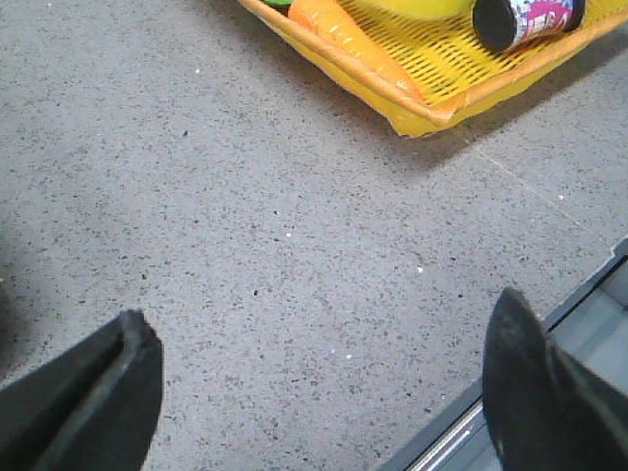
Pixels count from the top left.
Of the point at x=331, y=330 and the point at x=561, y=202, the one nearer the lens is the point at x=331, y=330.
Of the point at x=353, y=71 and the point at x=63, y=413, the one nearer the lens is the point at x=63, y=413.
Of the point at x=367, y=364 and the point at x=183, y=33, the one nearer the lens is the point at x=367, y=364.
